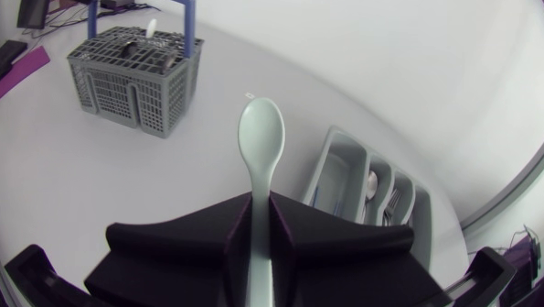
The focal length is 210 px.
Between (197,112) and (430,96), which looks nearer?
(197,112)

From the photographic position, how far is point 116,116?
0.903 ft

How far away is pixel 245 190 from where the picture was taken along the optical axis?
0.303 metres

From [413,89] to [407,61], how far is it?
0.291ft

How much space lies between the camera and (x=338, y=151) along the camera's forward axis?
392 millimetres

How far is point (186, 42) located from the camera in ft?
0.798

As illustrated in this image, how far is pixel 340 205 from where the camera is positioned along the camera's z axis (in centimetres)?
33.3

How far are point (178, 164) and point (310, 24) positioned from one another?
1.765 feet

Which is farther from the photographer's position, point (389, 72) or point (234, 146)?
point (389, 72)

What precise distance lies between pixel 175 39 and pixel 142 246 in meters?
0.354

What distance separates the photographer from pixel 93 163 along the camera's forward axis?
0.230 metres

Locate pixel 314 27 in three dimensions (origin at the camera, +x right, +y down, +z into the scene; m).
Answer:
(0.133, -0.375, 0.532)

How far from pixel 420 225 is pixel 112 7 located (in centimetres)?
139.0

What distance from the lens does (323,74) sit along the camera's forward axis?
0.621 meters

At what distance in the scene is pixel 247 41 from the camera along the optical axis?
0.653 metres

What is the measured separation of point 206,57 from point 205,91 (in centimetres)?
16.2

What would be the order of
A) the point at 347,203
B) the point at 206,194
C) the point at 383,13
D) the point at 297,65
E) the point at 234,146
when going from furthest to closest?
the point at 297,65, the point at 383,13, the point at 234,146, the point at 347,203, the point at 206,194

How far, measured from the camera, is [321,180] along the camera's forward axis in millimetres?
359

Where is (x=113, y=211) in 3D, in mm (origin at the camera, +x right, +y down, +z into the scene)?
(-206, 80, 208)

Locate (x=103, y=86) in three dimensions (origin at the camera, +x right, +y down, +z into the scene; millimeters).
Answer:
(-259, -99, 231)

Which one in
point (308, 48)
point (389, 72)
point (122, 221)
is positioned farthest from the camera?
point (308, 48)

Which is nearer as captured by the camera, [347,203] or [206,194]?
[206,194]
